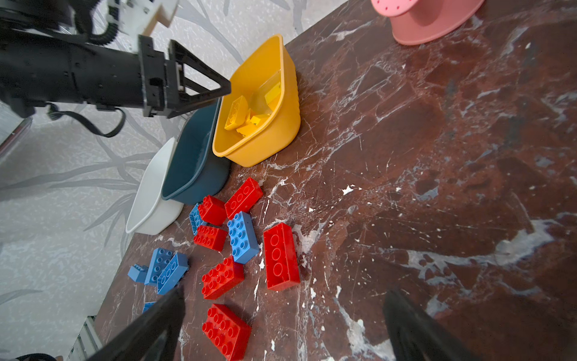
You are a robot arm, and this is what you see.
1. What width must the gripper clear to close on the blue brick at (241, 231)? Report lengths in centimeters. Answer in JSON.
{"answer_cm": 3.5}
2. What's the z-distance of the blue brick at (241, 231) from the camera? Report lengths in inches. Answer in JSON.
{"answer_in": 11.2}
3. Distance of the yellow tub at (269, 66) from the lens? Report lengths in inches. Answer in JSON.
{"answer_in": 17.7}
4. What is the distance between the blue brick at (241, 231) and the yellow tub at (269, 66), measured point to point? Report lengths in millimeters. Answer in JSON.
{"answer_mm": 346}
